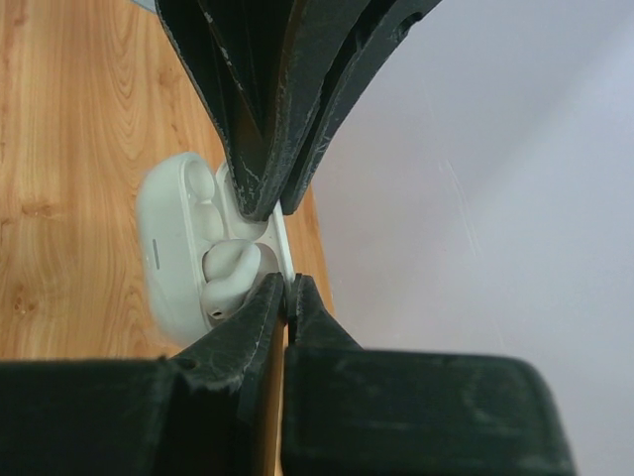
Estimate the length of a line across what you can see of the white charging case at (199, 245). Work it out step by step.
Physical size ≈ 4.7 cm
Opposite edges: (141, 258), (284, 228)
Size in pixels = sqrt((284 - 141)^2 + (258 - 228)^2) = 146 px
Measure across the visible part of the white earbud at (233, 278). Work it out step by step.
Physical size ≈ 1.5 cm
Opposite edges: (205, 277), (254, 280)
Size in pixels = sqrt((254 - 205)^2 + (280 - 277)^2) = 49 px
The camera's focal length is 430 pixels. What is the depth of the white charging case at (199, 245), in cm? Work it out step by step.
Depth = focal length * physical size / size in pixels = 430 * 4.7 / 146 = 13.8 cm
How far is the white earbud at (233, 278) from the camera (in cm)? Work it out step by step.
Depth = focal length * physical size / size in pixels = 430 * 1.5 / 49 = 13.2 cm
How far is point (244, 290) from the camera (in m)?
0.129
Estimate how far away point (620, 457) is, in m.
0.417
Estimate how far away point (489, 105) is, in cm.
55.0
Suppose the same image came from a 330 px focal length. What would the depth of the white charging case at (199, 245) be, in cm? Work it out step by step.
Depth = focal length * physical size / size in pixels = 330 * 4.7 / 146 = 10.6 cm
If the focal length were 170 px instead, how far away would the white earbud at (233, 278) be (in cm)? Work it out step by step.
Depth = focal length * physical size / size in pixels = 170 * 1.5 / 49 = 5.2 cm
